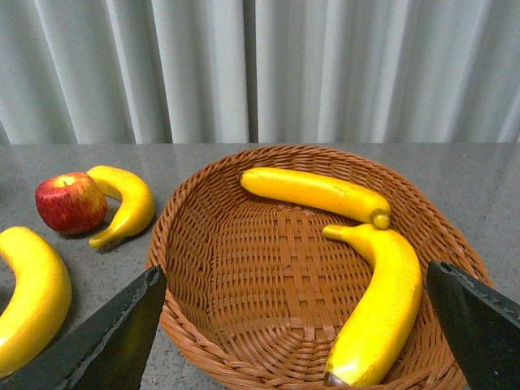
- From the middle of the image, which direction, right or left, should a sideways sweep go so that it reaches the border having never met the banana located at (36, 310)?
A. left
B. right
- B
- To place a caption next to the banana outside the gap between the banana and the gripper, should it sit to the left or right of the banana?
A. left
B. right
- A
